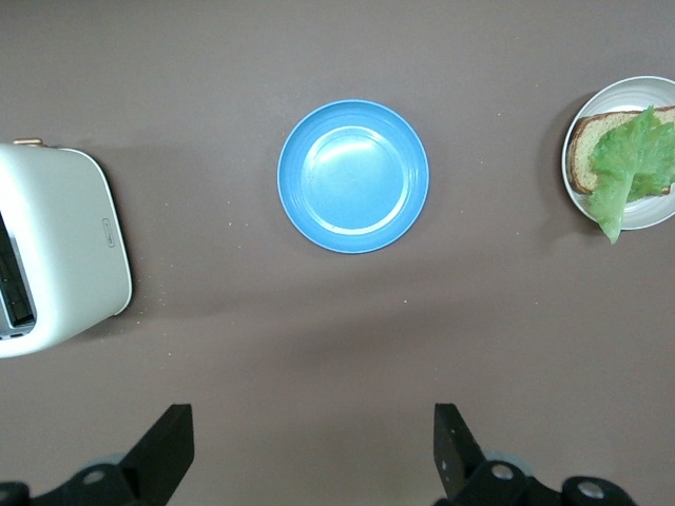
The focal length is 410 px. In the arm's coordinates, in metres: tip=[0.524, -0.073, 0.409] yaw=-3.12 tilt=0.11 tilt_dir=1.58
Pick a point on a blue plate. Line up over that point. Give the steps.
Blue plate: pixel (352, 181)
Spot straight below the gripper: (333, 244)
Offset right in the image ~ 0.028 m
Offset up in the image ~ 0.083 m
Image right, in the arm's axes = (cos(yaw), sin(yaw)) = (cos(-3.12), sin(-3.12)) = (-1.000, -0.022)
Image up, in the arm's axes = (-sin(yaw), cos(yaw)) = (0.022, -1.000)
Move = offset right * image right + offset up * image up = 0.028 * (-1.000, -0.022) + 0.083 * (0.022, -1.000) = (-0.026, -0.084) m
Goal = tip + move = (0.524, -0.073) + (-0.026, -0.084) = (0.498, -0.157) m
Distance to move = sqrt((-0.026)**2 + (-0.084)**2) = 0.088 m
Lined up before the move (within 0.02 m)? 0.088 >= 0.02, so no
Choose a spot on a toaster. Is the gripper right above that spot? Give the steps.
Toaster: pixel (64, 263)
Spot straight below the gripper: (333, 244)
Offset right in the image ~ -0.286 m
Offset up in the image ~ 0.006 m, ignoring height (the point only appears below the landing spot because of the viewpoint)
Image right, in the arm's axes = (cos(yaw), sin(yaw)) = (cos(-3.12), sin(-3.12)) = (-1.000, -0.022)
Image up, in the arm's axes = (-sin(yaw), cos(yaw)) = (0.022, -1.000)
Move = offset right * image right + offset up * image up = -0.286 * (-1.000, -0.022) + 0.006 * (0.022, -1.000) = (0.286, 0.000) m
Goal = tip + move = (0.524, -0.073) + (0.286, 0.000) = (0.810, -0.073) m
Distance to move = sqrt(0.286**2 + 0.000**2) = 0.286 m
Lined up (within 0.02 m)? 0.286 >= 0.02, so no
